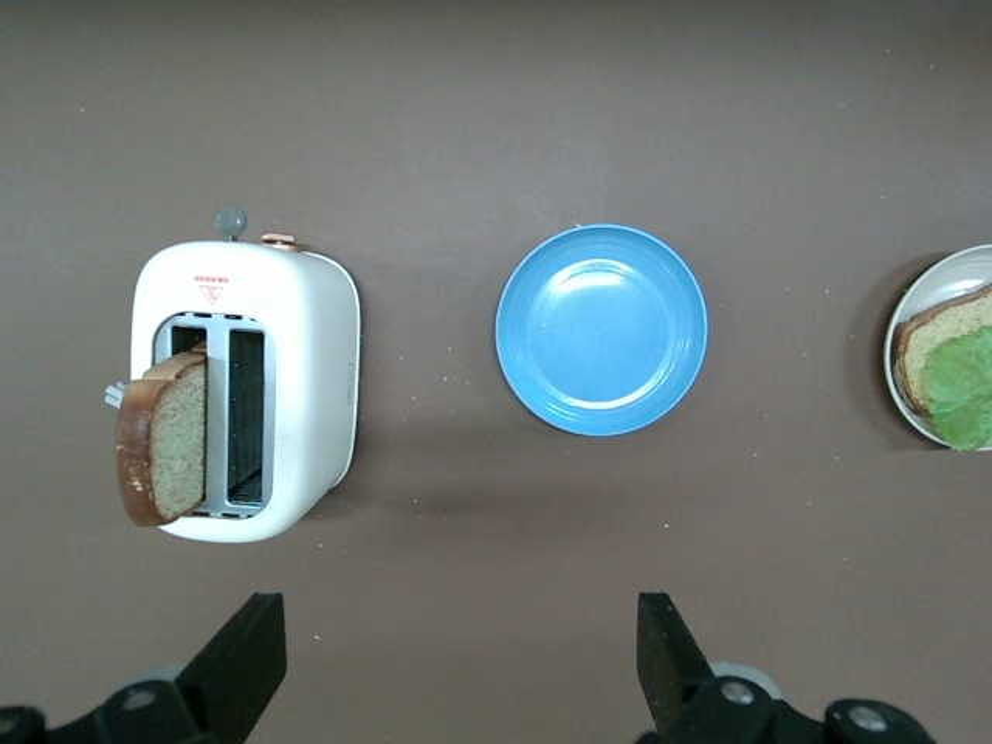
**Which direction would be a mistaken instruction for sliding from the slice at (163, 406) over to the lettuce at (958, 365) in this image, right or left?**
Left

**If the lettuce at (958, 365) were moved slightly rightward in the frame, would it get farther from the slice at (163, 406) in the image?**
Yes

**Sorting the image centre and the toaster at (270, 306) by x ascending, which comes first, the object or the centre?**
The object

